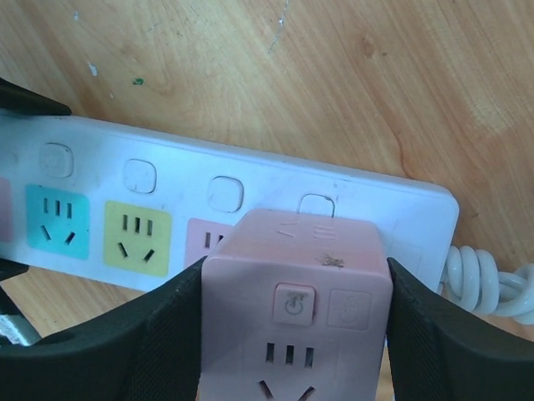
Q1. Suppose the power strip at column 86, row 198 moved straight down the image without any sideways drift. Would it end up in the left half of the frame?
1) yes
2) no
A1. 1) yes

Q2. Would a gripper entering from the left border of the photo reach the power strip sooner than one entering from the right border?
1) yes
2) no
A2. 1) yes

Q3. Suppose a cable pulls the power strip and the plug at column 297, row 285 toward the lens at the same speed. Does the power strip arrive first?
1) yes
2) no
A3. 2) no

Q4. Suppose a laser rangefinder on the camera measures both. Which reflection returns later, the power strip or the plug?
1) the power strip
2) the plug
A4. 1) the power strip

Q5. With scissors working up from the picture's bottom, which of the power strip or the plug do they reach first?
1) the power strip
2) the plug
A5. 2) the plug

